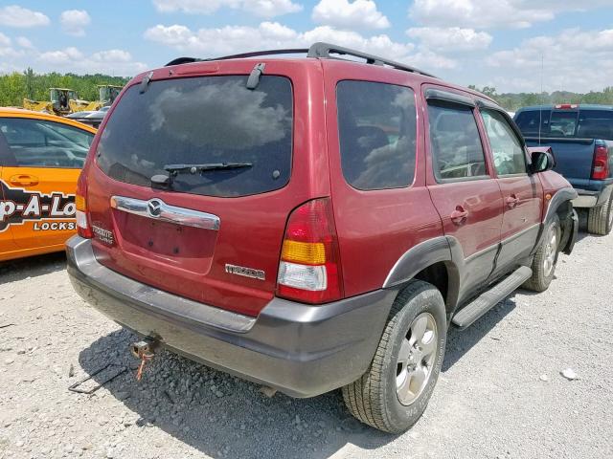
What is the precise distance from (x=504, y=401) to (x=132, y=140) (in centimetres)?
272

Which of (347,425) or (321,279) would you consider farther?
(347,425)

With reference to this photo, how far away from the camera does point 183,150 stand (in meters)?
2.33

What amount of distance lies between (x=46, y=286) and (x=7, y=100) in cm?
6343

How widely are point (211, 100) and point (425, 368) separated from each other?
6.18ft

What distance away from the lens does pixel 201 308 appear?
2254 millimetres

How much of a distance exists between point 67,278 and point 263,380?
11.3ft

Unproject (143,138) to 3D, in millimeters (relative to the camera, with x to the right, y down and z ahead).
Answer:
(-863, -483, 2547)

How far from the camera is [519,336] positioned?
13.1 feet

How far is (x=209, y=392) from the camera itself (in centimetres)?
296

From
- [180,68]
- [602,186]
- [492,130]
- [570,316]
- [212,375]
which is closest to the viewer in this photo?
[180,68]

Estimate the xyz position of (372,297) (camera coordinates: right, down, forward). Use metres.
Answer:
(0.30, 0.31, 2.18)

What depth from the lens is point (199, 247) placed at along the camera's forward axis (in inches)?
89.0

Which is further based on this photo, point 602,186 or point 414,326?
point 602,186

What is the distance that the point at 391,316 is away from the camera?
239 cm

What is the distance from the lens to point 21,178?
454 centimetres

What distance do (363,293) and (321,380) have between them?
1.37 ft

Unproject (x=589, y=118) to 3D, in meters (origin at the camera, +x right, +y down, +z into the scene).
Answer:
(4.76, -1.88, 8.11)

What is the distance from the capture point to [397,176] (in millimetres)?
2449

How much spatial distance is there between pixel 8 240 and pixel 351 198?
383 centimetres

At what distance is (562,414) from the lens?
9.54 ft

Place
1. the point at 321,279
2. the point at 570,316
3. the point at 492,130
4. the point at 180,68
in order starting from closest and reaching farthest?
the point at 321,279 → the point at 180,68 → the point at 492,130 → the point at 570,316
